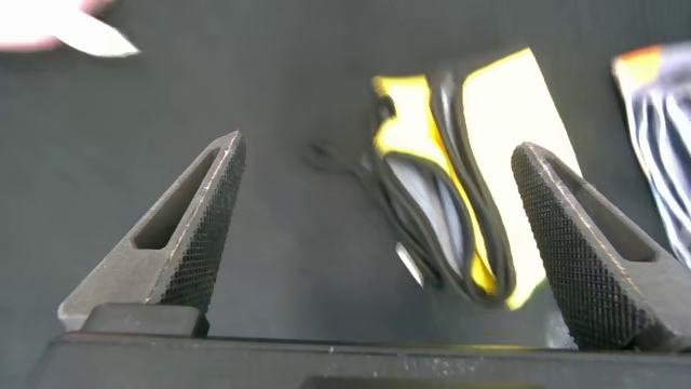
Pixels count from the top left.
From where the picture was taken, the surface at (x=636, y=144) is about 29.3 cm away.
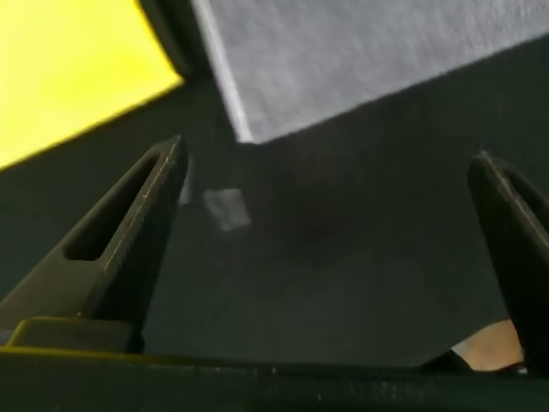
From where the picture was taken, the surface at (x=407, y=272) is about 24.4 cm away.
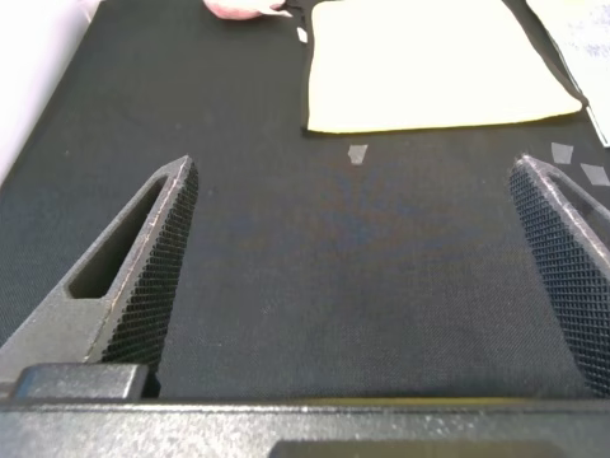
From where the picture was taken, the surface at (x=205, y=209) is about 39.9 cm away.
